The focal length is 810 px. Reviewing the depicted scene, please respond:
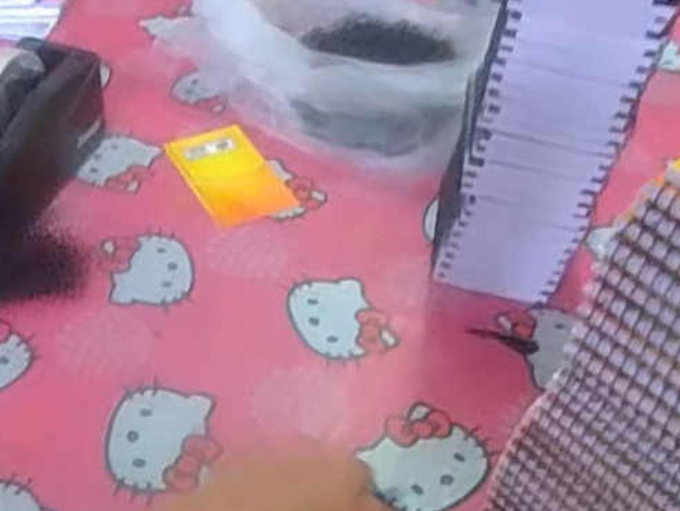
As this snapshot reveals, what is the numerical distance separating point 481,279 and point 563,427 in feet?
0.838

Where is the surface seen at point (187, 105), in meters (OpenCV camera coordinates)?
(-0.158, -0.155, 0.818)

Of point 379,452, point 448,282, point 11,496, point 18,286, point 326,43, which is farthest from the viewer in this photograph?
point 326,43

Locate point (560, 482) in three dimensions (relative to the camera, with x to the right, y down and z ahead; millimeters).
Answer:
(110, 115, 425)

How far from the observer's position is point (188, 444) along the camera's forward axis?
1.728 feet

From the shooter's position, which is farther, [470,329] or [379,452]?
[470,329]

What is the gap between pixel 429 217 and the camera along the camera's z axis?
724 mm

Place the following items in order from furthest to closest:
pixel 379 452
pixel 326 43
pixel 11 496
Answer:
pixel 326 43
pixel 379 452
pixel 11 496

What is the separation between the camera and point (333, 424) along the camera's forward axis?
1.798 feet

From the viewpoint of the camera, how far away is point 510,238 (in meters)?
0.619

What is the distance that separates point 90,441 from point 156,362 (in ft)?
0.253

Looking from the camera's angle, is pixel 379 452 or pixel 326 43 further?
pixel 326 43

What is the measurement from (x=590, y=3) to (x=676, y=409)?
0.255m

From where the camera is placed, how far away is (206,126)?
801mm

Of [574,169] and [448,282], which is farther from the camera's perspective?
[448,282]

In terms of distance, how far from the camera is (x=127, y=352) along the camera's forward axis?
574 mm

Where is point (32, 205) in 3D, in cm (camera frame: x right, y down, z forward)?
(-25.1, -4.1, 63.6)

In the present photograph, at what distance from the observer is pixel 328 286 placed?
0.647 metres

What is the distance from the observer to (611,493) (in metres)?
0.401

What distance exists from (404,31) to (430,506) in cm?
53.0

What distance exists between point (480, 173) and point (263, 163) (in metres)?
0.233

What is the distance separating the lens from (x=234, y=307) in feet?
2.035

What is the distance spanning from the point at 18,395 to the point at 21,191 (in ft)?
0.572
